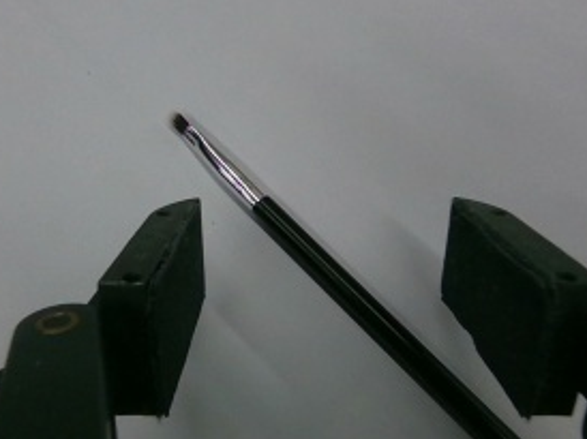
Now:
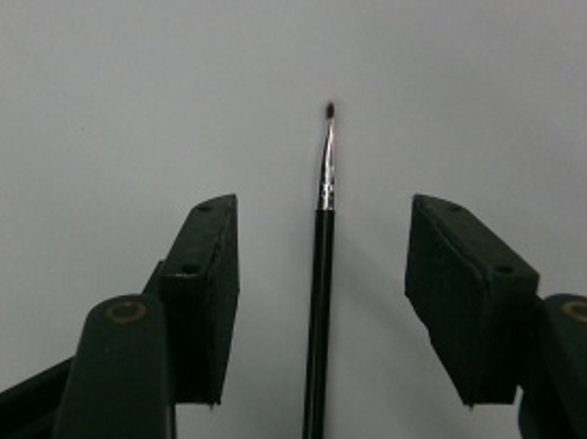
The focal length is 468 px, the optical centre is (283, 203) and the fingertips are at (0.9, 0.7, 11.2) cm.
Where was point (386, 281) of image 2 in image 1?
[413, 286]
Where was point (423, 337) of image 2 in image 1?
[464, 345]
